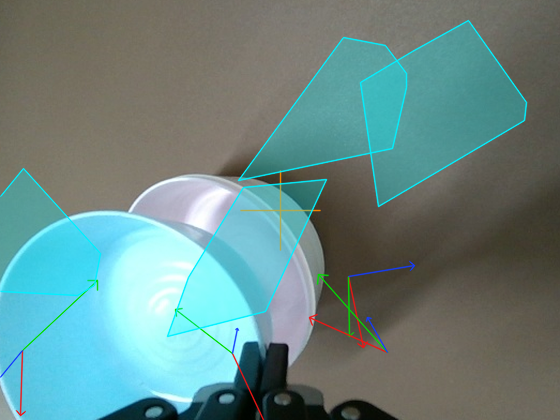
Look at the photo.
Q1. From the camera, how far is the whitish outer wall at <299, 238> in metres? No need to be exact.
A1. The whitish outer wall at <299, 238> sits about 0.20 meters away.

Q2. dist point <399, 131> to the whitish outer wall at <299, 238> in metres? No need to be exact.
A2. I'd say 0.07 meters.

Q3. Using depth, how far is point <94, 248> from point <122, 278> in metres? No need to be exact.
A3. 0.02 meters

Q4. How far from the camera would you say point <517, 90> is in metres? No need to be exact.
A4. The depth is 0.18 meters.

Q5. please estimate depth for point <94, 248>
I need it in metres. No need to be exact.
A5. Roughly 0.19 meters.

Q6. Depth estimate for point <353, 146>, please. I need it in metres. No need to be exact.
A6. Estimated at 0.21 meters.

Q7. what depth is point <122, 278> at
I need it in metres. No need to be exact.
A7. Looks like 0.20 meters.

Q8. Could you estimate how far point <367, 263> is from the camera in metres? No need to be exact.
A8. Close to 0.23 meters.

